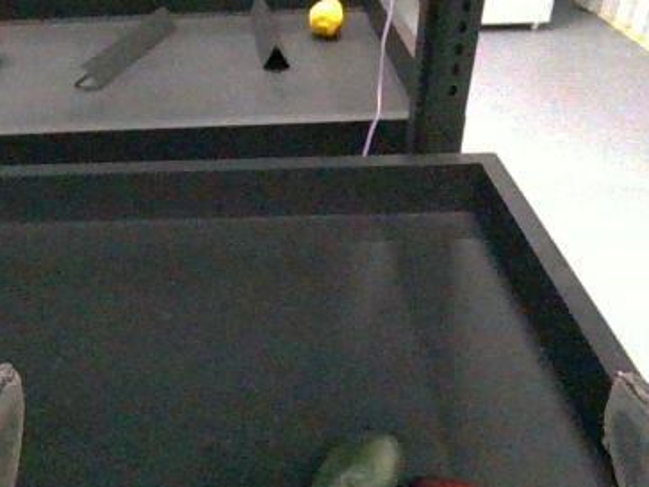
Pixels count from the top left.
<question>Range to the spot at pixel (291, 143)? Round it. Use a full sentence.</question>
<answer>From the viewpoint of this photo, the spot at pixel (291, 143) is 38 inches away.</answer>
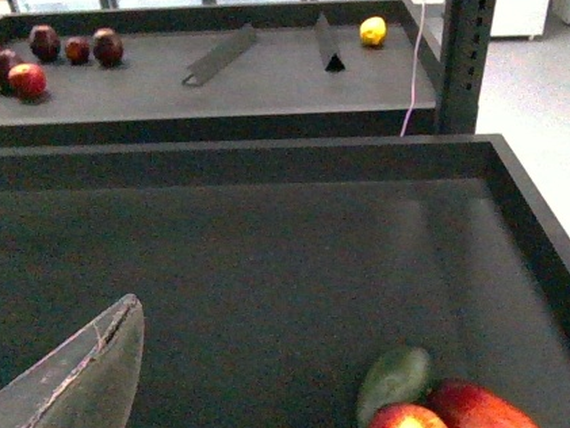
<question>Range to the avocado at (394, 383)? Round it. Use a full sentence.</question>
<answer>From the viewpoint of this photo, the avocado at (394, 383) is 20 inches away.</answer>
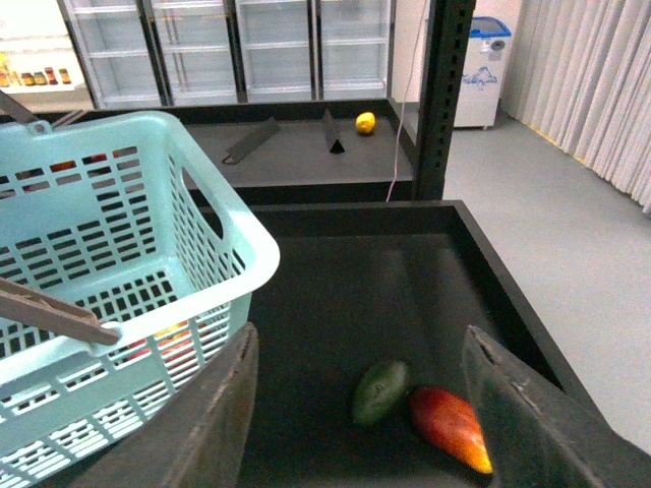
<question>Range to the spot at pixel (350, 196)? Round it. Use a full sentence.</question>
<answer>From the viewpoint of this photo, the spot at pixel (350, 196) is 38 inches away.</answer>
